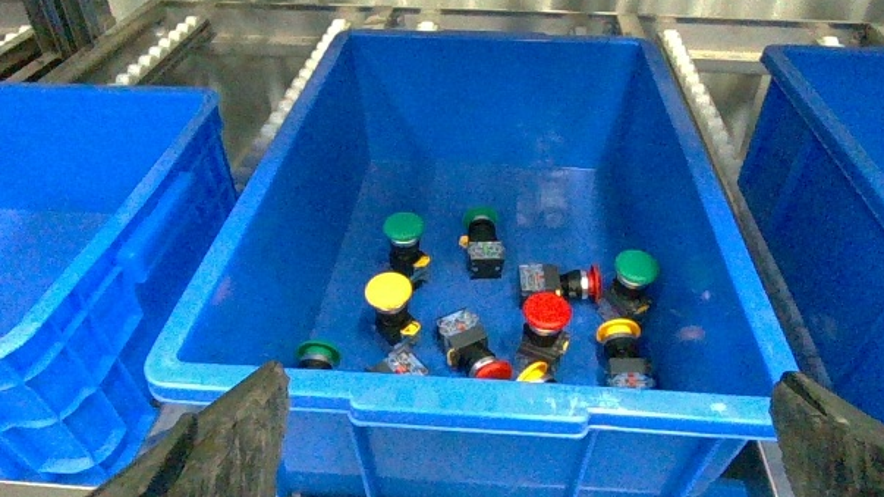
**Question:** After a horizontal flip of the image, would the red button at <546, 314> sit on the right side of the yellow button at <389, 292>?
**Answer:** no

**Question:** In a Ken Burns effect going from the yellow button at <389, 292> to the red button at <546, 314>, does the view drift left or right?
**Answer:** right

